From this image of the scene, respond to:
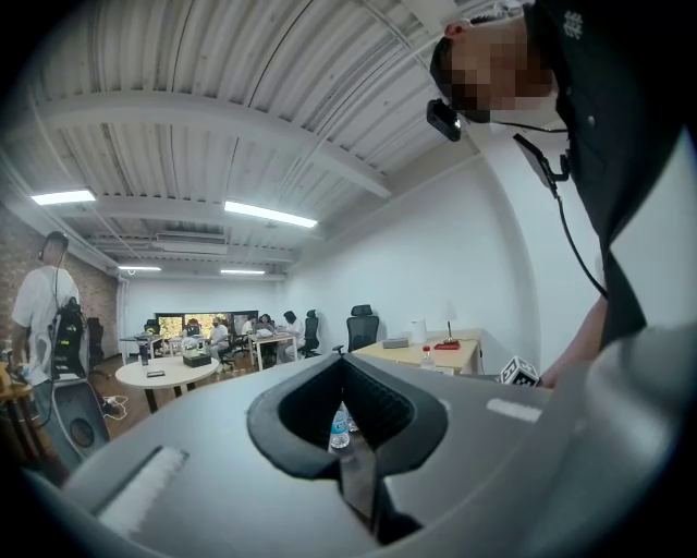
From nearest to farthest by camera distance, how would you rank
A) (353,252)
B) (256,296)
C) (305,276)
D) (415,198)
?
(415,198)
(353,252)
(305,276)
(256,296)

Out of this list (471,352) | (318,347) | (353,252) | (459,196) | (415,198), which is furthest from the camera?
(318,347)

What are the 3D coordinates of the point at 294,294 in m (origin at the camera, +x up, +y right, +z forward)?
(-0.549, -1.346, 4.424)

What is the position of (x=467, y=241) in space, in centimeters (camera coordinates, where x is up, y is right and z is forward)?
(35.9, 132.8, 149.5)

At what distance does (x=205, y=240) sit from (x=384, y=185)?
3.302 meters

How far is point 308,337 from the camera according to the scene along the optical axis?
3413 millimetres

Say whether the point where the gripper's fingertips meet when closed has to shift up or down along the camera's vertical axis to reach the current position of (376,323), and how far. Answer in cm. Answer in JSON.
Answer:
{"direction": "down", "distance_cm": 63.2}

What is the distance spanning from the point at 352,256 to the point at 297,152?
71.80 inches

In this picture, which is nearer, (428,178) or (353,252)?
(428,178)

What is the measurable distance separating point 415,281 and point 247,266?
4492 millimetres

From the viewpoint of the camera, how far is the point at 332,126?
1.100 meters

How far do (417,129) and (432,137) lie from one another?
10.34 inches

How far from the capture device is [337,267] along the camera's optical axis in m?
3.110

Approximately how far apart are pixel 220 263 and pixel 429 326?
5049 millimetres

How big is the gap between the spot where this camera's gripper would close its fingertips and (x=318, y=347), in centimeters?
379.4

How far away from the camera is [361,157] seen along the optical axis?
1.784 meters

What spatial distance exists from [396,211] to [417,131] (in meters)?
1.062

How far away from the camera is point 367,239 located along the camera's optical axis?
100.89 inches

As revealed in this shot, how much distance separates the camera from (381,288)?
234.5cm

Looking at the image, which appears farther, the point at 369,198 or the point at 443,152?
the point at 369,198

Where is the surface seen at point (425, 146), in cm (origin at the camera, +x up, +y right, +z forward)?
(160.4, 102.2, 161.8)

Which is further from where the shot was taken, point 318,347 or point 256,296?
point 256,296

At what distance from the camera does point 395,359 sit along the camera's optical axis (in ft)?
3.631

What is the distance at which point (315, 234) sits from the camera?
3.149m

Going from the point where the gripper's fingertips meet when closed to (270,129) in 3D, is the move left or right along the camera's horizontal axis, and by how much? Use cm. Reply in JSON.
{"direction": "left", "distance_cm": 61.5}

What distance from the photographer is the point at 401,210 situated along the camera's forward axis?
2119 millimetres

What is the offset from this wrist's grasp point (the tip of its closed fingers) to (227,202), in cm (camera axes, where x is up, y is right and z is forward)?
(79.5, -119.0, 128.0)
